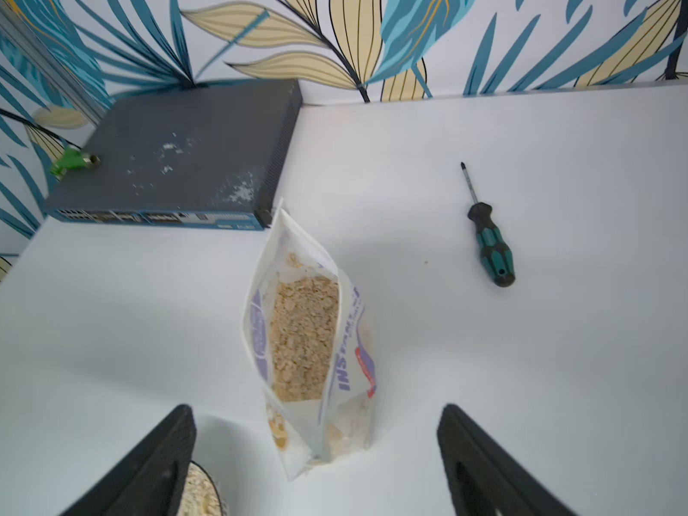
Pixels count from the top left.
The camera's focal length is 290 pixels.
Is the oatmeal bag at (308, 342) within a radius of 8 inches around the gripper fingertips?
yes

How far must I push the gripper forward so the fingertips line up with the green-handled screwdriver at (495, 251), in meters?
about 0.225 meters

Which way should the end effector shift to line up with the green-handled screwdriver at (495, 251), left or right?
right

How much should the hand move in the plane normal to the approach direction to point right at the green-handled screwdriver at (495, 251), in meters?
right 0.196 meters, down 0.052 meters

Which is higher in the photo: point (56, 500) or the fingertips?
the fingertips

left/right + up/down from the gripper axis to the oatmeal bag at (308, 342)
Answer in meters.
left 0.006 meters, down 0.067 meters

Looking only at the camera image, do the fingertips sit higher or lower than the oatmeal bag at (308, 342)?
lower

